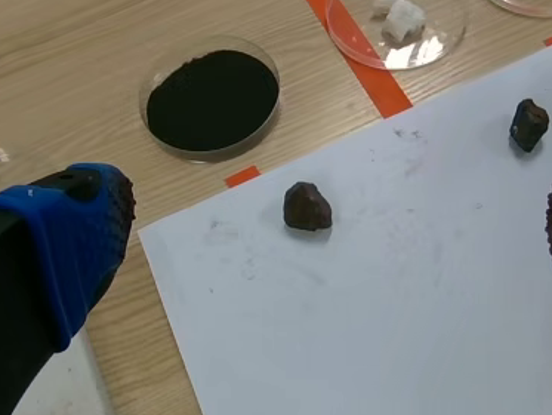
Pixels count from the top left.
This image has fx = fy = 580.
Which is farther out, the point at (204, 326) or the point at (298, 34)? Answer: the point at (298, 34)
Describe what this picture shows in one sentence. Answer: Dark rocks rest on a white sheet on a table, near a clear dish of black material and another dish holding white chunks, with a gripper finger at the left.
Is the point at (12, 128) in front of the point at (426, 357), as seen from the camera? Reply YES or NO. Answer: NO
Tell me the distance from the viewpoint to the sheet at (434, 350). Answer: around 290 mm
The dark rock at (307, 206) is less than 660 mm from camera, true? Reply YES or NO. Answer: YES
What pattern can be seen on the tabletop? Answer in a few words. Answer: light wood grain
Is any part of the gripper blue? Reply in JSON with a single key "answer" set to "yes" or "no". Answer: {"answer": "yes"}
